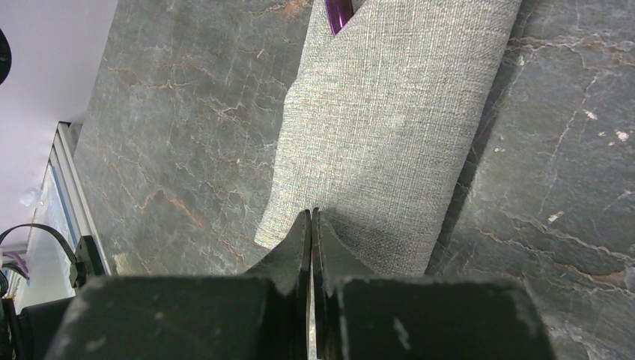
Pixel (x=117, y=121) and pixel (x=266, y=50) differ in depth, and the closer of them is pixel (x=266, y=50).
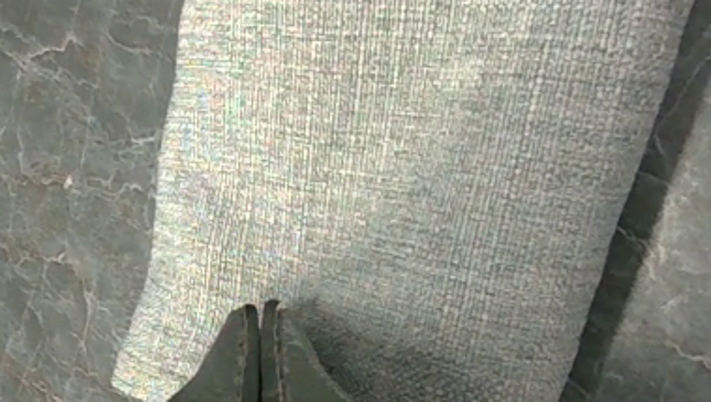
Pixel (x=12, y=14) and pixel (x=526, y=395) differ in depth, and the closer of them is pixel (x=526, y=395).
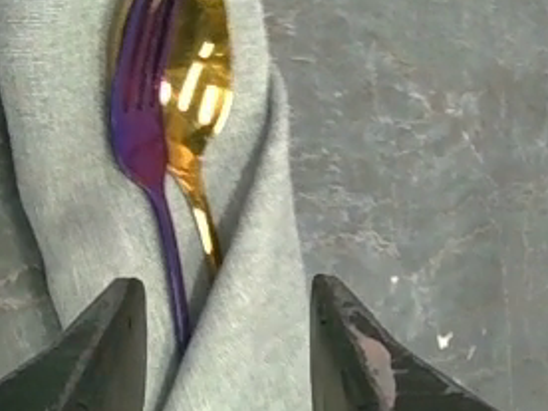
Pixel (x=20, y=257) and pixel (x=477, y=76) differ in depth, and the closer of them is pixel (x=20, y=257).
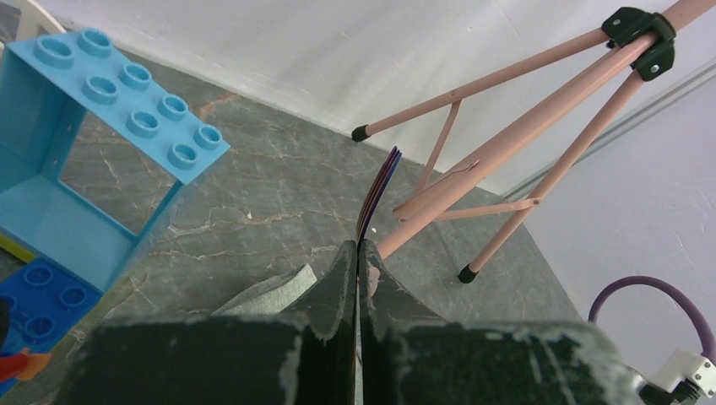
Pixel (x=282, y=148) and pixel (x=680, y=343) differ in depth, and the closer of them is pixel (x=282, y=148).
